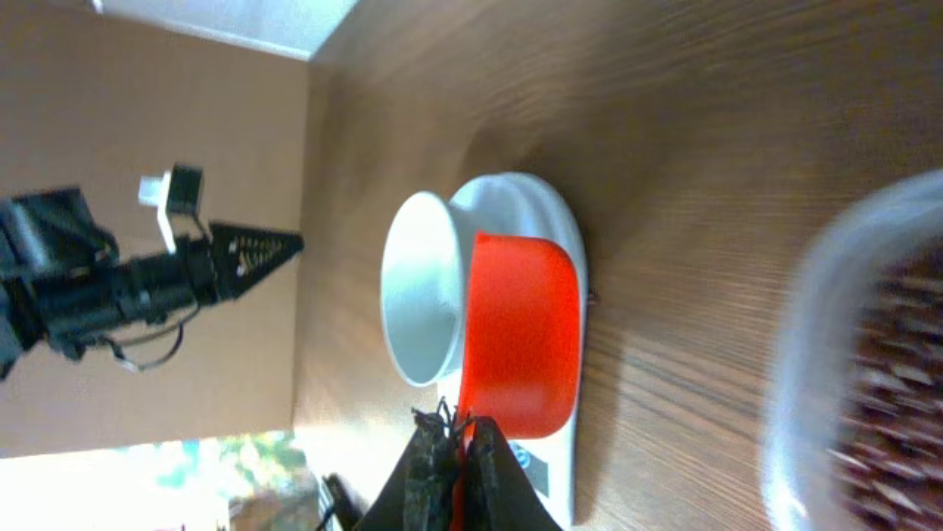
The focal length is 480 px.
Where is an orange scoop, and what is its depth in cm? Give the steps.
Position in the image: (522, 319)
Edge pixels: (466, 333), (579, 342)
Apparent span = √((579 - 466)² + (342 - 333)²) = 113 px
Real span ≈ 2.6 cm
Distance from the camera = focal length × real span / apparent span = 480 × 2.6 / 113 = 11.0 cm
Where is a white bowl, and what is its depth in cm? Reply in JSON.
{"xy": [875, 235], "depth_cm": 11.0}
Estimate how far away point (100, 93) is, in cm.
85.2
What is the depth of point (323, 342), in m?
0.844
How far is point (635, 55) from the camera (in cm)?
26.8
